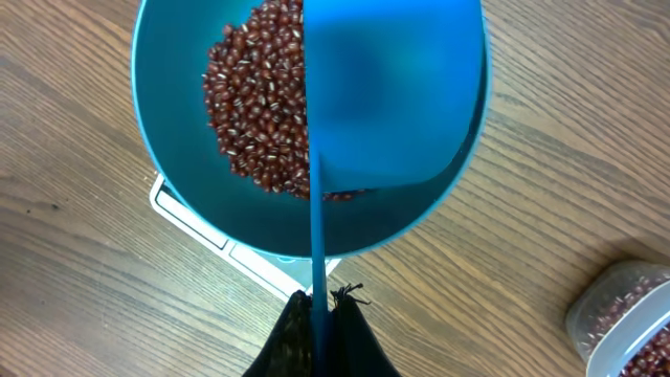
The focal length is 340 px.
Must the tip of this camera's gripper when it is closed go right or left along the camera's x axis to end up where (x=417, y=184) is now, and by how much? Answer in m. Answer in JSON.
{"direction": "right", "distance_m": 0.045}

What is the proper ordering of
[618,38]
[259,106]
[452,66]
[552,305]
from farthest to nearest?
[552,305]
[618,38]
[259,106]
[452,66]

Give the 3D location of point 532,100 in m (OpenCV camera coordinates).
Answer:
(0.141, -0.061, 0.237)

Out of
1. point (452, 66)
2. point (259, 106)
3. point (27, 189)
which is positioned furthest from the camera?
point (27, 189)

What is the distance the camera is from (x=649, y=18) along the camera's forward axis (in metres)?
0.220

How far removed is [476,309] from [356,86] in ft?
0.714

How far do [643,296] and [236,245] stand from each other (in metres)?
0.271

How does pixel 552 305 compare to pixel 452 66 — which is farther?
pixel 552 305

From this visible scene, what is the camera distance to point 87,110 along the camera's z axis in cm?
27.7

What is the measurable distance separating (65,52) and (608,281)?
448 millimetres

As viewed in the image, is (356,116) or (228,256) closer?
(356,116)

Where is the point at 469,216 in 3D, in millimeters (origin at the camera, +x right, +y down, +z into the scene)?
(105, 22, 259)

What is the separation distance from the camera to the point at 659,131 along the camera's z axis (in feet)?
0.762

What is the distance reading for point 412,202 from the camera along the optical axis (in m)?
0.173

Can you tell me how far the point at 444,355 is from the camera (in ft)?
0.934

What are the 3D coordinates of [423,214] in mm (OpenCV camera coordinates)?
(42, 13, 158)

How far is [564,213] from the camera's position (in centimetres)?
25.0

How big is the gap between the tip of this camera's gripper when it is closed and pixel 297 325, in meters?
0.025

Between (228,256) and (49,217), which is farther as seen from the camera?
(49,217)

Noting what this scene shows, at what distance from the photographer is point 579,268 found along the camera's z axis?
0.843 feet

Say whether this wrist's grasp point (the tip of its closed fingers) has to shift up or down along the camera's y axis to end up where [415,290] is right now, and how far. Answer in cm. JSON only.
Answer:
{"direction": "down", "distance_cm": 5.0}

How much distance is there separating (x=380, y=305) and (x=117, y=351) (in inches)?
10.09

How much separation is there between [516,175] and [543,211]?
35mm

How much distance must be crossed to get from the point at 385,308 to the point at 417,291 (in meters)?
0.030

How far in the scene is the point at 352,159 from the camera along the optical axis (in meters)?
0.150

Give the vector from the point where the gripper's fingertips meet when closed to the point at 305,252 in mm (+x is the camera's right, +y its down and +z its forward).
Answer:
(-14, -1, 79)

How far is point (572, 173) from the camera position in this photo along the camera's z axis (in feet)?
0.800
